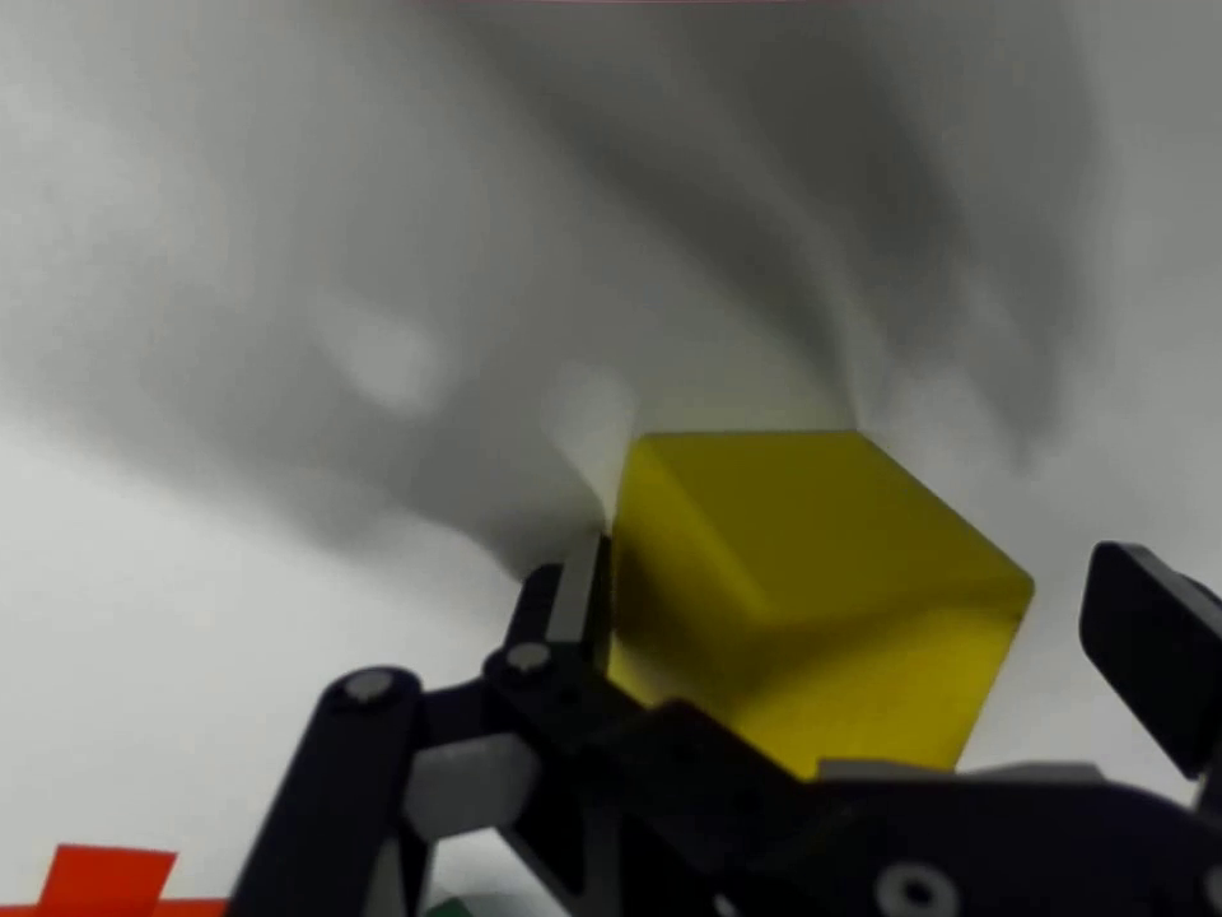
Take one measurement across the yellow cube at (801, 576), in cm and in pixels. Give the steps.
Real size ≈ 6.8 cm
Edges: (617, 491), (999, 669)
Size in pixels = √((999 − 617)² + (669 − 491)²) = 421 px
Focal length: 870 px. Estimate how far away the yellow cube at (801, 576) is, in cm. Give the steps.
Distance = focal length × real size / size in pixels = 870 × 6.8 / 421 = 14.1 cm
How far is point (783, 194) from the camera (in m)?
0.138
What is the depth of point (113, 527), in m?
0.122
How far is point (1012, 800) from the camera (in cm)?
8.4
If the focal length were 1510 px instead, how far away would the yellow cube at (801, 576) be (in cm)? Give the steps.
Distance = focal length × real size / size in pixels = 1510 × 6.8 / 421 = 24.4 cm
